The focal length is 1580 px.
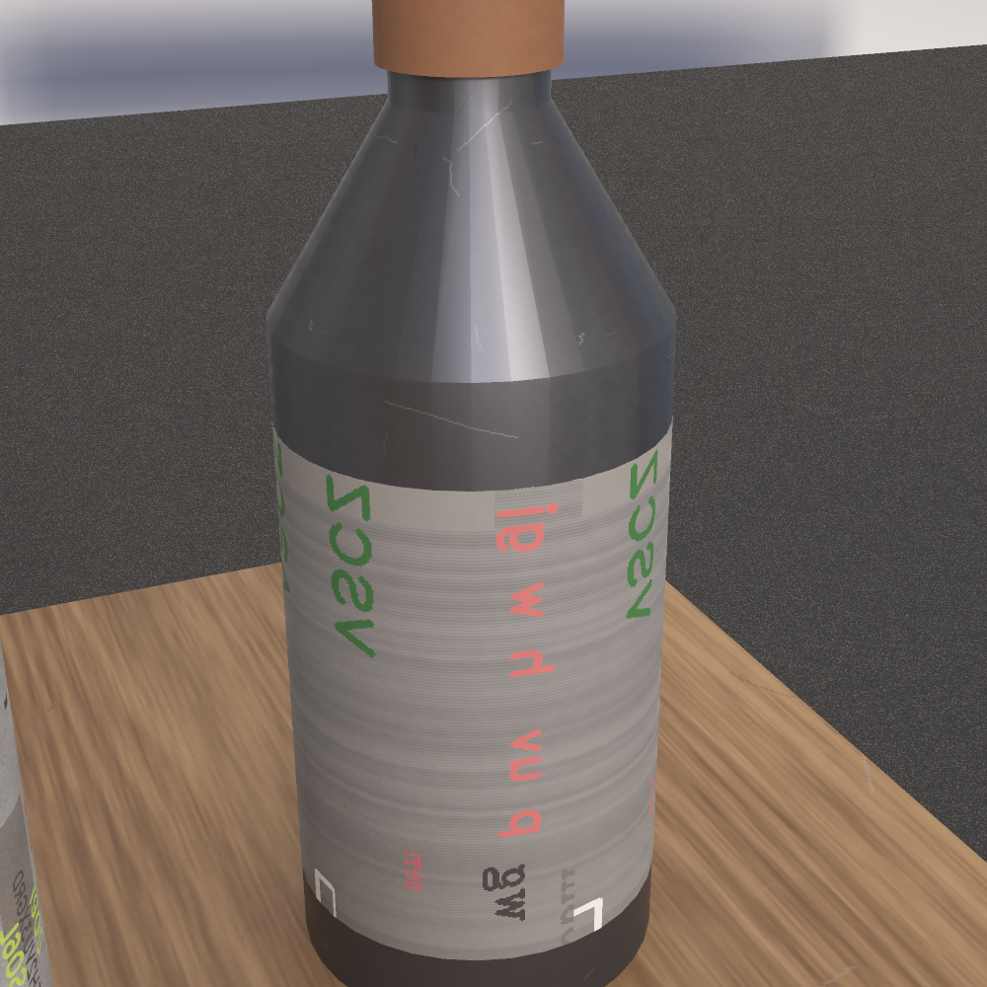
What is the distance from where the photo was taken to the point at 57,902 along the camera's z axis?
1.047 ft

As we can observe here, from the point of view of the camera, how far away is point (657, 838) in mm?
338

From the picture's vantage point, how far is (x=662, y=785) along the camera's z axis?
1.165ft

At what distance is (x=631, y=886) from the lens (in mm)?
294

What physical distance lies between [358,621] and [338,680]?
0.047 feet

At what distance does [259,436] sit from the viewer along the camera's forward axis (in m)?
2.312

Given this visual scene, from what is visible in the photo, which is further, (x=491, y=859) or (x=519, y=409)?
(x=491, y=859)

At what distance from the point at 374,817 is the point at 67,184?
368.0 centimetres

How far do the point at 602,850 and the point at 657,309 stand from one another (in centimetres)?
9.7

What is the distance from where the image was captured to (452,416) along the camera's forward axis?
0.782 feet

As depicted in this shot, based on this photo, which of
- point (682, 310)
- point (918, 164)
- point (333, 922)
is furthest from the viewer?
point (918, 164)

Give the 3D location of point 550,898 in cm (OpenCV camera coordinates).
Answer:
(1.0, 7.1, 27.9)

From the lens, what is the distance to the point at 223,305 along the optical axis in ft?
9.450

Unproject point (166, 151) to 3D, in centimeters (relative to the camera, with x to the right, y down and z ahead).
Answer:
(-83.6, -87.4, 404.6)

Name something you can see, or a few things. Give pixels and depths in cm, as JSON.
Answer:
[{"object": "bottle", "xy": [473, 526], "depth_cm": 24.6}]

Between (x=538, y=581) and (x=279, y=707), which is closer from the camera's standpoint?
(x=538, y=581)

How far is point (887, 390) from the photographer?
2474 mm

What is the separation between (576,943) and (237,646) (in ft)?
0.510
